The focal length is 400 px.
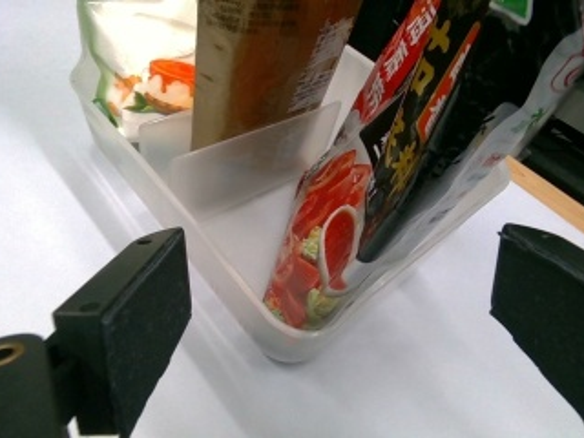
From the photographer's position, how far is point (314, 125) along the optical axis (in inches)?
10.03

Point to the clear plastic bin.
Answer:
(287,340)

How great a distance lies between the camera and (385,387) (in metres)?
0.208

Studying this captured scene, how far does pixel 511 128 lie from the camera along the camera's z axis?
0.303ft

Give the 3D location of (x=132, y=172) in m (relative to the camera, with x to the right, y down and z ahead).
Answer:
(-0.091, -0.027, 0.230)

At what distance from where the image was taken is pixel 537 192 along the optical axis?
385 millimetres

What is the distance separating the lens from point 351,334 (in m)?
0.223

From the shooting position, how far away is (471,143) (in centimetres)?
9.2

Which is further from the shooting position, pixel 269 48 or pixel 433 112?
pixel 269 48

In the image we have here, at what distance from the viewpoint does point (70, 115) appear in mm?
294

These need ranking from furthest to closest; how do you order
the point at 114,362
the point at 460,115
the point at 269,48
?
1. the point at 269,48
2. the point at 460,115
3. the point at 114,362

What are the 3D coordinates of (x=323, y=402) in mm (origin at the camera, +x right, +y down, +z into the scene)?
(16, 92, 197)

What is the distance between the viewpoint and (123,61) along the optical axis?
9.06 inches

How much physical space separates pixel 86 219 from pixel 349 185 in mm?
161

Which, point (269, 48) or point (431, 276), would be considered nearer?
point (269, 48)

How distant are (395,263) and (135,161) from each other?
0.468 feet

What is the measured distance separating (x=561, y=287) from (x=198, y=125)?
0.599 feet

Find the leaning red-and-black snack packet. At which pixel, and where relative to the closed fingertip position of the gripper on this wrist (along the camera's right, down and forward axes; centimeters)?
[415,119], offset (2.4, -3.9, 0.6)

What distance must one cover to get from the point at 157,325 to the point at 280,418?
5.20 inches
